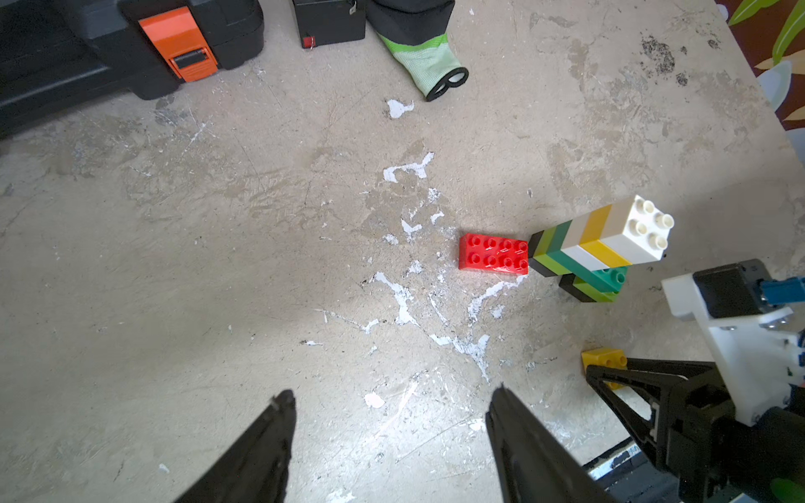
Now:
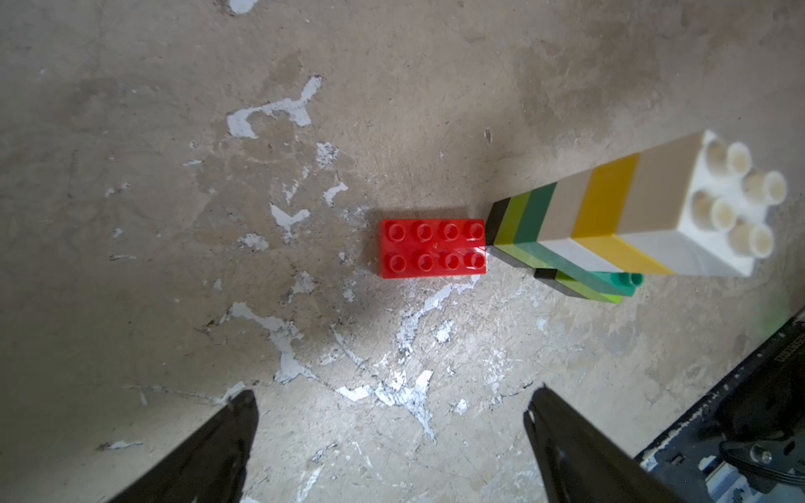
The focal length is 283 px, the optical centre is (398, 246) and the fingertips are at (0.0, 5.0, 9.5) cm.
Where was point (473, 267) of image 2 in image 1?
[520, 268]
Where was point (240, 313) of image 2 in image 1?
[380, 279]
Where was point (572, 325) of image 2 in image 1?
[586, 323]
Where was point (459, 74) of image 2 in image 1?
[512, 156]
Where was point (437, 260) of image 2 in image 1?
[497, 260]
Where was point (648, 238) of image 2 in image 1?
[612, 239]
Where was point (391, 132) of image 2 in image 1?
[471, 186]
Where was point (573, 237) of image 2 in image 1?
[579, 244]
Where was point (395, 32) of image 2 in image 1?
[476, 131]
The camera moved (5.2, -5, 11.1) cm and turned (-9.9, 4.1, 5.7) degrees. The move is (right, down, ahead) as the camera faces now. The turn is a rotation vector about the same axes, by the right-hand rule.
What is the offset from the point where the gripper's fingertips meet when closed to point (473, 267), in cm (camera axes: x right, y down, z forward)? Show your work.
Match in image 1: (520, 268)
Lens distortion: small
With the camera's turn undone = (520, 268) rotated by (9.9, -4.1, -5.7) degrees = (496, 208)
Disparity in y = 208 - 267 = -59 px
Pixels from centre = 208 - 246 = -38 px
Depth = (focal length * move down - pixels from centre * move ahead) / disparity = (283 * (-5) - (-38) * 11.1) / (-59) = (-1415 - (-421.8)) / (-59) = -993.2 / (-59) = 16.8 cm
Right of the camera = (x - centre x) * depth / focal length = (473 - 398) * 16.8 / 283 = 4.5 cm
Down from the camera = (y - centre y) * depth / focal length = (267 - 246) * 16.8 / 283 = 1.2 cm
From the fingertips = (right, down, depth) - fingertips = (4.5, 1.2, 16.8) - (0.0, 5.0, 9.5) = (4.5, -3.8, 7.3) cm
Between the fingers? no
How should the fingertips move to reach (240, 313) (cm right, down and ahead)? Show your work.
Match in image 1: (380, 279)
Lens distortion: small
With the camera's turn undone = (380, 279) rotated by (9.9, -4.1, -5.7) degrees = (361, 233)
Disparity in x = 361 - 240 = 121 px
Pixels from centre = 361 - 398 = -37 px
Depth = (focal length * move right - pixels from centre * move ahead) / disparity = (283 * 5.2 - (-37) * 11.1) / 121 = (1471.6 - (-410.7)) / 121 = 1882.3 / 121 = 15.6 cm
Right of the camera ~ -8.8 cm
Down from the camera ~ 3.4 cm
From the fingertips = (right, down, depth) - fingertips = (-8.8, 3.4, 15.6) - (0.0, 5.0, 9.5) = (-8.8, -1.6, 6.1) cm
Between the fingers? no
